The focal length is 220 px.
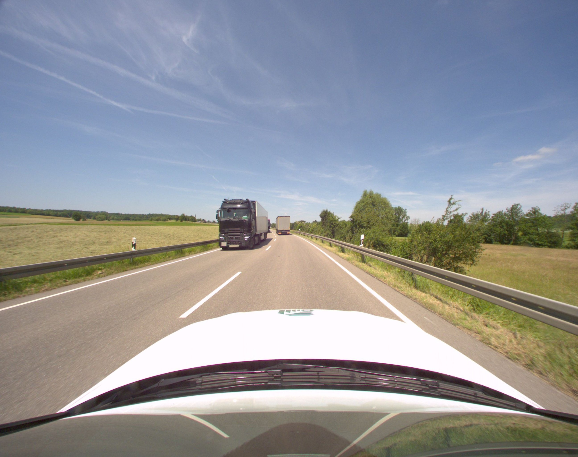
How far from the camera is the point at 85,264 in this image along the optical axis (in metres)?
7.16

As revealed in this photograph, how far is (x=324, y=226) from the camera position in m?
40.8

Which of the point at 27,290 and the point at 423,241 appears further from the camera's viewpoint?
the point at 423,241

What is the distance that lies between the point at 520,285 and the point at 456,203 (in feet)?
28.9

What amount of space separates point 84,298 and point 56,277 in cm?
443

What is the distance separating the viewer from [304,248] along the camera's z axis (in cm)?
1660

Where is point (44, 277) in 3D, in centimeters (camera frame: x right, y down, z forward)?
(-839, 169, 731)

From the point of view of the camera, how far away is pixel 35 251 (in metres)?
23.5

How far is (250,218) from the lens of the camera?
677 inches

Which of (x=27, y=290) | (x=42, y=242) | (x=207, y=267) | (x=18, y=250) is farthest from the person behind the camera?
(x=42, y=242)

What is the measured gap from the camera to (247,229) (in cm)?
1699

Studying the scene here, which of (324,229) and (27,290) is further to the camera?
(324,229)

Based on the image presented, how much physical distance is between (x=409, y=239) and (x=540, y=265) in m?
23.7

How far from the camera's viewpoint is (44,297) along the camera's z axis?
5086 mm

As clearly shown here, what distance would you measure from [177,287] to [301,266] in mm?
4505

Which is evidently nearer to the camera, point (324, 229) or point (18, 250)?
point (18, 250)

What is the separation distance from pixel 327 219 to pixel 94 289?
121 feet

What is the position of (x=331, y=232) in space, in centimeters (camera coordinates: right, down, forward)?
(672, 86, 3751)

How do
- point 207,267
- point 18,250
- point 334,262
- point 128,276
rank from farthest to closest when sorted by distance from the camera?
point 18,250
point 334,262
point 207,267
point 128,276

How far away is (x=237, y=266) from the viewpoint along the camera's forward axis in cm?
911

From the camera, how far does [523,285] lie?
14229 millimetres

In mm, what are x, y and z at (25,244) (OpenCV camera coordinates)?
(-38354, 2393, 30951)

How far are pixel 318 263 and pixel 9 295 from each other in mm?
8875
